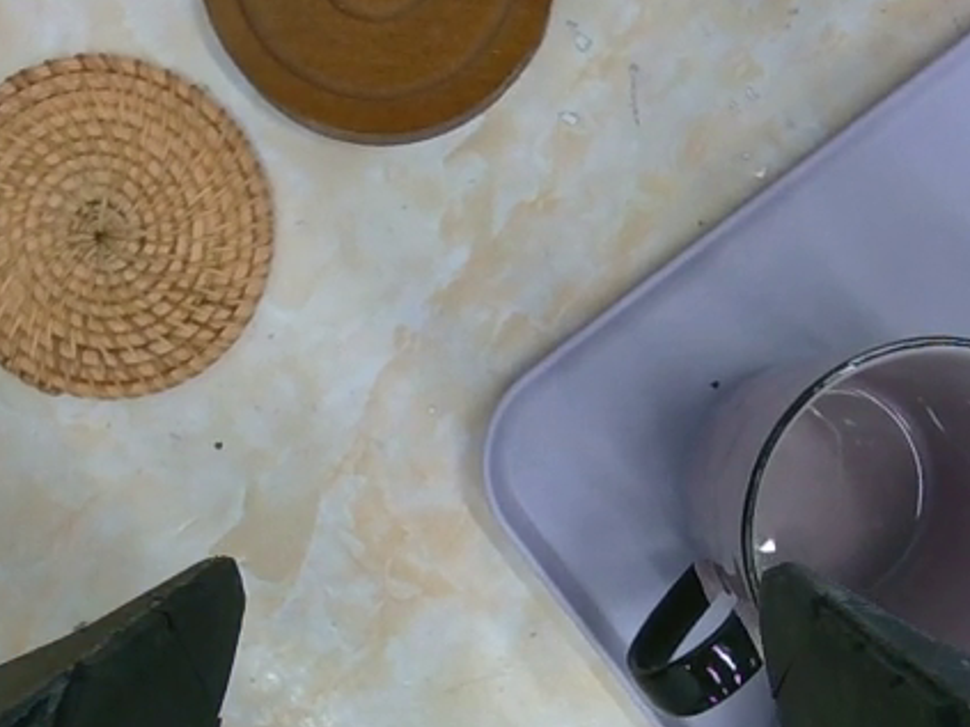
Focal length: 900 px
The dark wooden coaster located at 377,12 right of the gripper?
no
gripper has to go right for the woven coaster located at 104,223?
no
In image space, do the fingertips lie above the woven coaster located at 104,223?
no
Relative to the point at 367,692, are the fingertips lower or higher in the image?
higher
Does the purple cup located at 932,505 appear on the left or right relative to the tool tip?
right
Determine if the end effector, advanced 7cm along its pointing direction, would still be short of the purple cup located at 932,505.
yes
